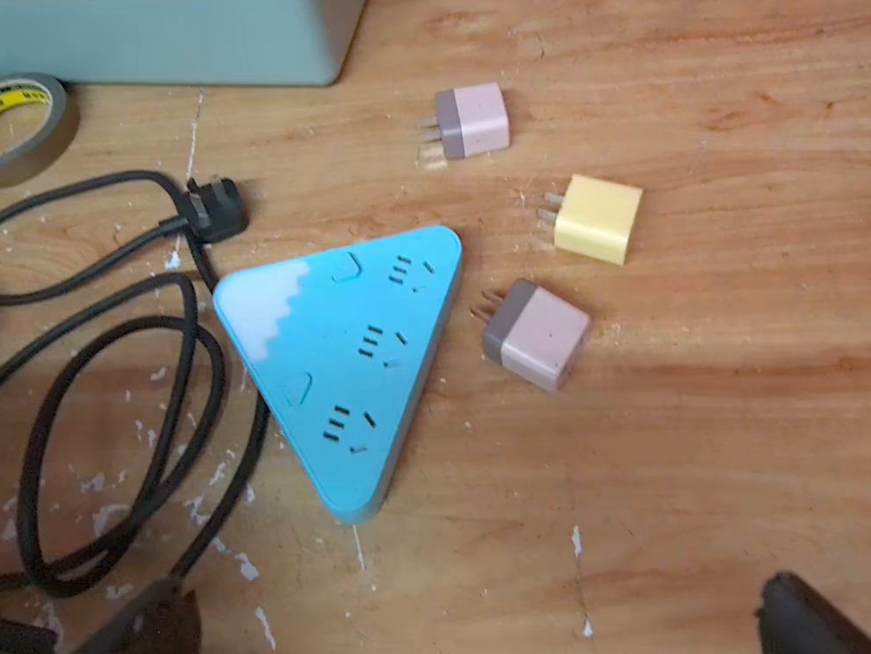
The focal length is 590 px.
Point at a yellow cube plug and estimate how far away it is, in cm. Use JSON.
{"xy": [596, 221], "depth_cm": 33.4}
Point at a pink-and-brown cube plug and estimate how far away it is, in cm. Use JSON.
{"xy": [538, 335], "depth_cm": 30.3}
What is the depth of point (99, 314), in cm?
37.3
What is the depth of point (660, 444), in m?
0.293
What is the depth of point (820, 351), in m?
0.308
